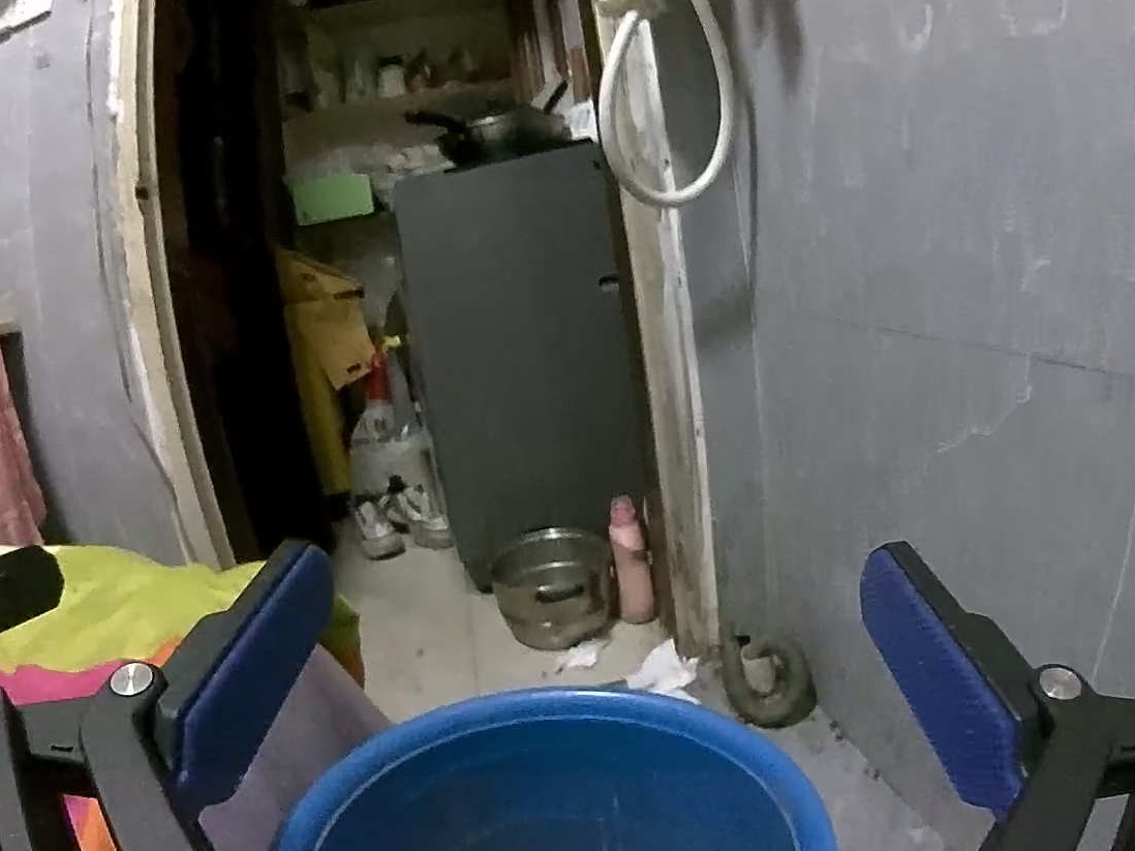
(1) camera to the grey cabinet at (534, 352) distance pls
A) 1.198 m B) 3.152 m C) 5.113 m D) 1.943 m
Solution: A
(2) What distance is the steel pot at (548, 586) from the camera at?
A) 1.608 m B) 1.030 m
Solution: B
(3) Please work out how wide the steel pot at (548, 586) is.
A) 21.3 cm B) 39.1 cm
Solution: A
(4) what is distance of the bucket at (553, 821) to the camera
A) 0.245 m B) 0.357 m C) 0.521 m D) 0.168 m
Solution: B
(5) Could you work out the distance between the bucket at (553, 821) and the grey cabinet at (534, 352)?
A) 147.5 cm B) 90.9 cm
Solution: B
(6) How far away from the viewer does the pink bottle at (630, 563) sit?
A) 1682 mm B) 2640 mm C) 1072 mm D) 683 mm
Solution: C
